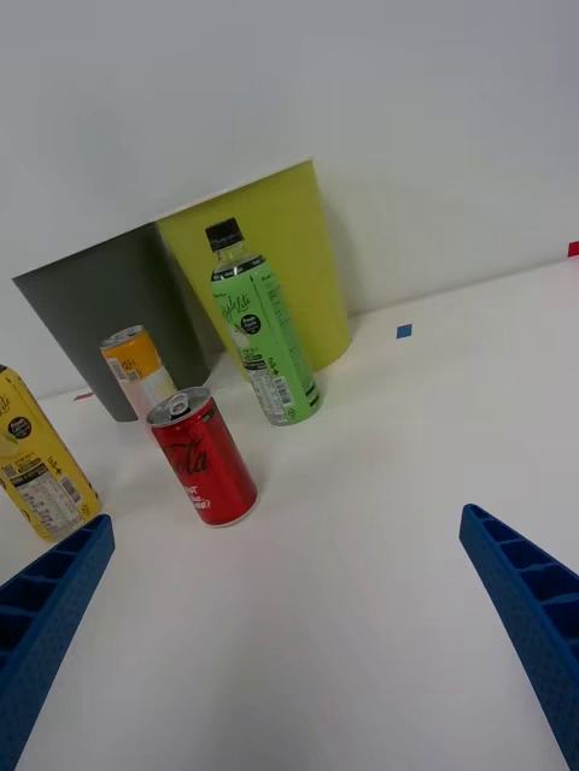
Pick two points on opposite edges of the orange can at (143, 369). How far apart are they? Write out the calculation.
Physical size ≈ 5.1 cm
Edge pixels: (119, 383), (161, 359)
Apparent size = √((161 − 119)² + (383 − 359)²) = 48 px
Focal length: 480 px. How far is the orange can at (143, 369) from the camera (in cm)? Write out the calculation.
Depth = focal length × physical size ÷ apparent size = 480 × 5.1 ÷ 48 = 51.0 cm
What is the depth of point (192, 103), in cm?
59.9
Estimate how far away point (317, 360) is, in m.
0.59
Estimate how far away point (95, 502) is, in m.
0.47
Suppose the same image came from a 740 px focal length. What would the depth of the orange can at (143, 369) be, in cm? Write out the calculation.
Depth = focal length × physical size ÷ apparent size = 740 × 5.1 ÷ 48 = 78.6 cm
